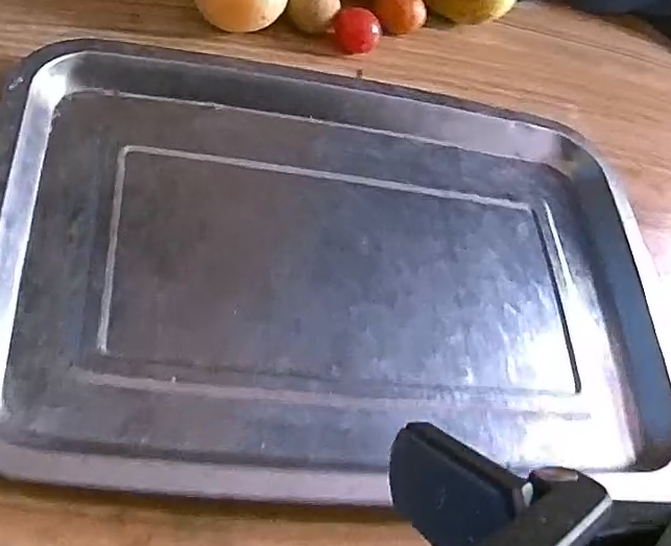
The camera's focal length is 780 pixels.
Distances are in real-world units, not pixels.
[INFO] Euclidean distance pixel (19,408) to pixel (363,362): 15cm
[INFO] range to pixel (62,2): 38cm
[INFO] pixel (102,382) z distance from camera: 29cm
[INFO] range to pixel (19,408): 27cm
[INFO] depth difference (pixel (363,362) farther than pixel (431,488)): 21cm
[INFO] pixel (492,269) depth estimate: 38cm
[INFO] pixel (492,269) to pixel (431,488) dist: 27cm
